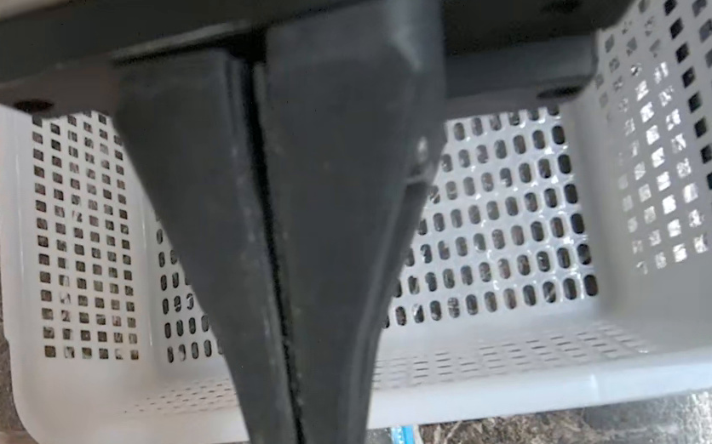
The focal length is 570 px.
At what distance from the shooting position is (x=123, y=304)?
0.354m

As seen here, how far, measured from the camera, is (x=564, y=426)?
1.081 feet

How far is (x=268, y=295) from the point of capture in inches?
3.47

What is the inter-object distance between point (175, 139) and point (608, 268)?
0.301 meters

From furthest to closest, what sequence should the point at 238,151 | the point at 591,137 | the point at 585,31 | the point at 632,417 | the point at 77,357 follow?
the point at 591,137
the point at 632,417
the point at 77,357
the point at 585,31
the point at 238,151

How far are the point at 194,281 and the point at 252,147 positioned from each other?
0.022 m

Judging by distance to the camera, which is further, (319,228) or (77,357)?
(77,357)

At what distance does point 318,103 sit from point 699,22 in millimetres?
245

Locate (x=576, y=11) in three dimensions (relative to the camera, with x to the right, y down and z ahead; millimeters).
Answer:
(32, -29, 106)

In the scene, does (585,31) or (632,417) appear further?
(632,417)

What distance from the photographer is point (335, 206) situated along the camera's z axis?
0.081 metres

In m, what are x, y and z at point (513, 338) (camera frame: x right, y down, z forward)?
(0.078, 0.059, 0.327)

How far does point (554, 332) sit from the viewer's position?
1.057 feet

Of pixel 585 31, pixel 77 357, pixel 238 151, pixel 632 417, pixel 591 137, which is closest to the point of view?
pixel 238 151

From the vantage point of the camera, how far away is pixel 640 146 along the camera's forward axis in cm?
31.6

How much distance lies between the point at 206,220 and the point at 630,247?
11.25 inches

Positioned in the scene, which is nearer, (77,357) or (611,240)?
(77,357)

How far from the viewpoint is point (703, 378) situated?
0.760ft

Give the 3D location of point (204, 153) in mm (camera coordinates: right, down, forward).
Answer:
(-22, -9, 81)

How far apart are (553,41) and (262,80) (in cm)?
6.1

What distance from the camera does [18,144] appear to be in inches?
12.19

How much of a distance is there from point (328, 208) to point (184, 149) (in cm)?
2.2

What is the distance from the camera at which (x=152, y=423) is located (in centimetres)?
25.7
